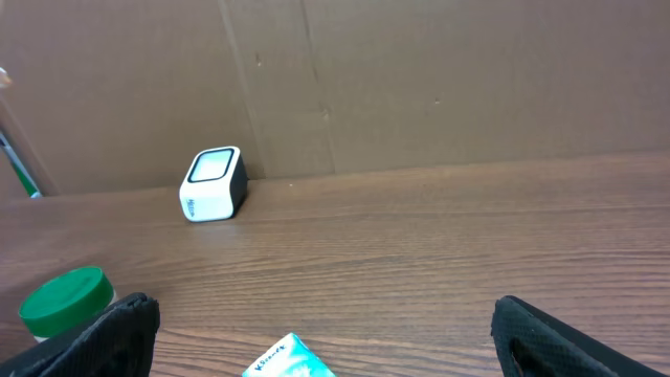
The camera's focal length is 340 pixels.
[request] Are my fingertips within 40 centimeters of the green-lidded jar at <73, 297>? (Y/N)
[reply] Y
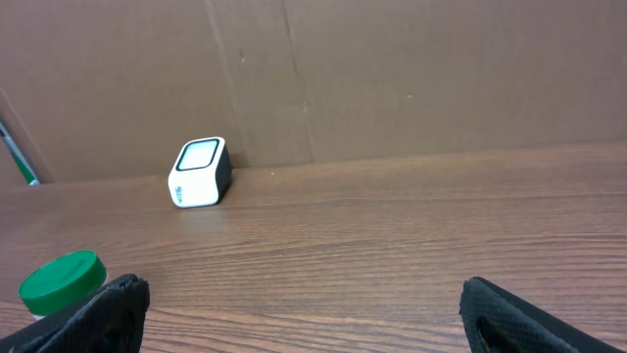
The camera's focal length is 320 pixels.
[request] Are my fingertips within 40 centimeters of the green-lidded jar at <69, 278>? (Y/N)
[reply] Y
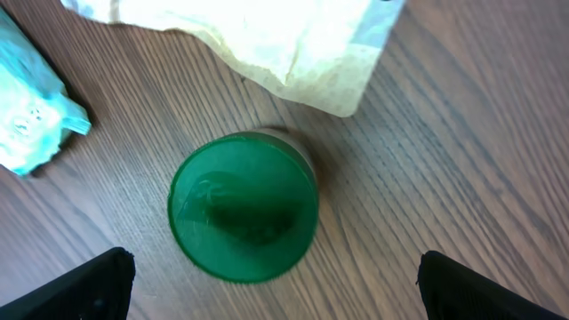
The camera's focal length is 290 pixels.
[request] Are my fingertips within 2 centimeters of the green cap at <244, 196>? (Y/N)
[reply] N
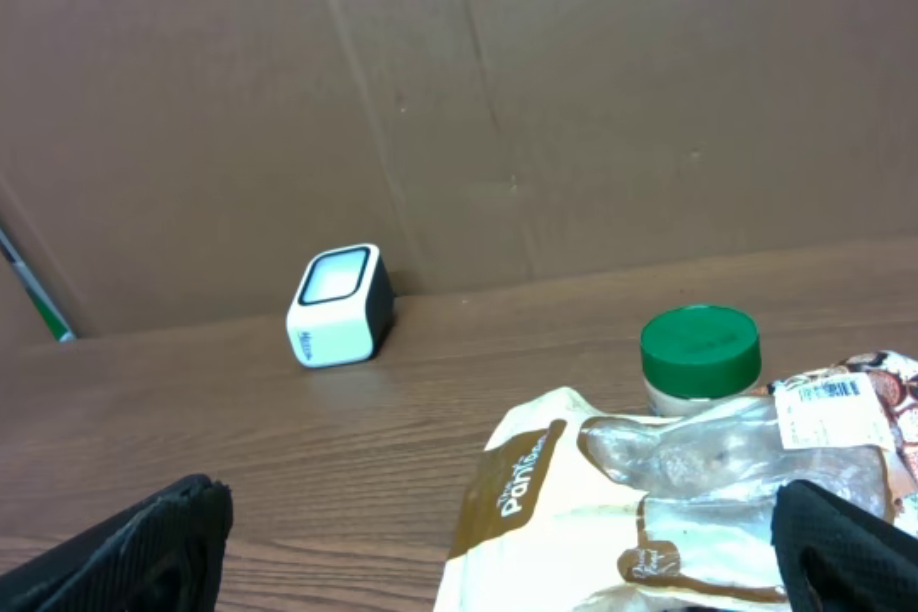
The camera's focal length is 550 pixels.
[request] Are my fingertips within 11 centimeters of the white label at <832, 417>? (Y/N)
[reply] N
